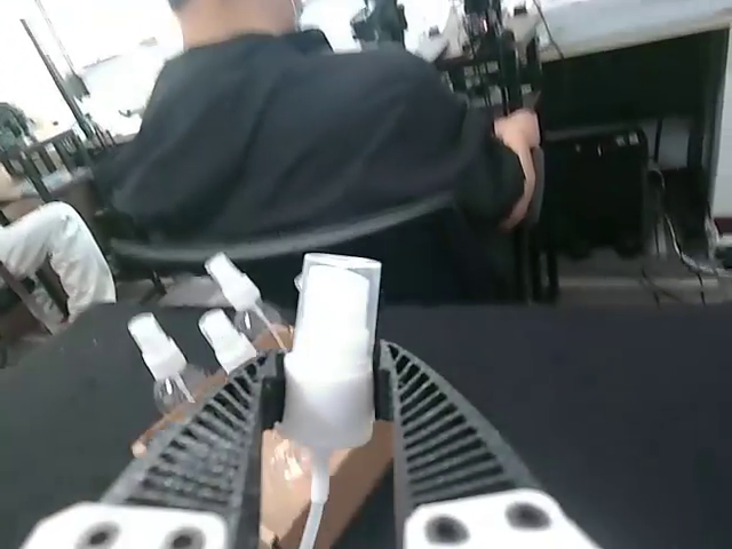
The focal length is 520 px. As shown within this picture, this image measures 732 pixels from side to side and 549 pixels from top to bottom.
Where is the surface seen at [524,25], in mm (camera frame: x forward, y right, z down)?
(1065, 339, -496)

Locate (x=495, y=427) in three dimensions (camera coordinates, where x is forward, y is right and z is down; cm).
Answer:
(34.7, 9.1, 10.6)

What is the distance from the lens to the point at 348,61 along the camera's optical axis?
1.849 feet

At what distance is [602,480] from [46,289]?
5.534 ft

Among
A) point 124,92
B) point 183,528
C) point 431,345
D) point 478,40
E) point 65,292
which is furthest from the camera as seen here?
point 124,92

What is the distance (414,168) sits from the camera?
1.850 feet

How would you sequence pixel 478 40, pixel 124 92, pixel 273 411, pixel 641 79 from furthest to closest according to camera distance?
1. pixel 124 92
2. pixel 641 79
3. pixel 478 40
4. pixel 273 411

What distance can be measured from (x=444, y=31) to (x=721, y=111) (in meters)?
0.684

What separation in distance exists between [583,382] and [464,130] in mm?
340

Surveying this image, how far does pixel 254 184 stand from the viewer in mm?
597

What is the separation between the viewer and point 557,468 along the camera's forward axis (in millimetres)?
312

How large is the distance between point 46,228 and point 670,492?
5.498 ft

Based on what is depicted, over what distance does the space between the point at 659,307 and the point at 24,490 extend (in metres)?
0.525

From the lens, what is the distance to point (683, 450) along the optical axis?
0.299 metres

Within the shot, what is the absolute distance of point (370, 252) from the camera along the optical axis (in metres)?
0.556

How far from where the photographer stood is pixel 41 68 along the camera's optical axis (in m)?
2.085

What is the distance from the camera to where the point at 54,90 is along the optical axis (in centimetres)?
213.3

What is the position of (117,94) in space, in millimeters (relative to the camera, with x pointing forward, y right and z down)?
(2310, -1070, -771)

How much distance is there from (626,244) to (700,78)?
1.420 feet

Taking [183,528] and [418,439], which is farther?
[418,439]

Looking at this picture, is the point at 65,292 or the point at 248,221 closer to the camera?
the point at 248,221

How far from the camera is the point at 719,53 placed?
47.13 inches

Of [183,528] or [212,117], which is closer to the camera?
[183,528]
